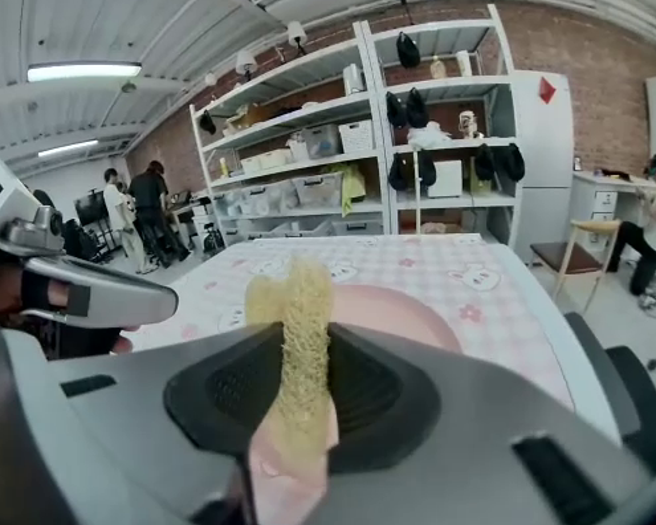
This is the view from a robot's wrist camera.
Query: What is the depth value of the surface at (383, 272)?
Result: I'd estimate 0.39 m.
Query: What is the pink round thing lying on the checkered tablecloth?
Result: It looks like a pink plate.
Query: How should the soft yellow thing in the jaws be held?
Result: Gently, without squeezing it too hard.
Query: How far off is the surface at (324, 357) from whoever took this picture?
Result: It's roughly 0.10 m from the lens.
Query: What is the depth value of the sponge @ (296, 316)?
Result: 0.10 m or so.
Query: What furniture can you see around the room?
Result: Shelves, a table, chairs and a white desk.
